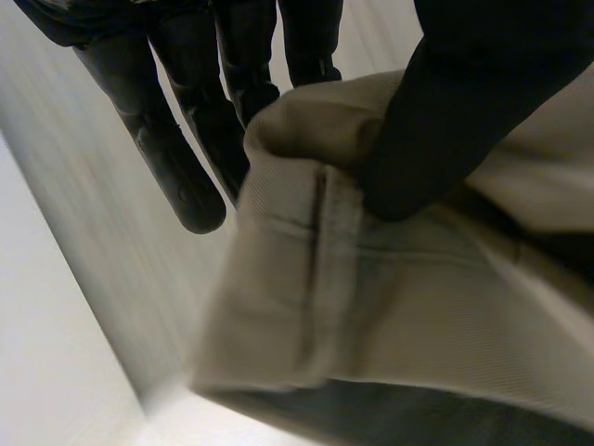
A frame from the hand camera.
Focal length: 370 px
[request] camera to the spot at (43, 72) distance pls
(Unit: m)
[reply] The camera is 0.536 m from the spot at (43, 72).
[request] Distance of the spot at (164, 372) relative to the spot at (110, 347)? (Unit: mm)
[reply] About 94 mm.
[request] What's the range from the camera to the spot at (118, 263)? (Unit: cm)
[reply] 57.3 cm, roughly.
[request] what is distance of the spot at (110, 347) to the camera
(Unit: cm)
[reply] I'd say 58.3 cm.
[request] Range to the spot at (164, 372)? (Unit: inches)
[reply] I'd say 23.5 in.
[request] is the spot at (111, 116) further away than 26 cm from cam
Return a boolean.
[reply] True
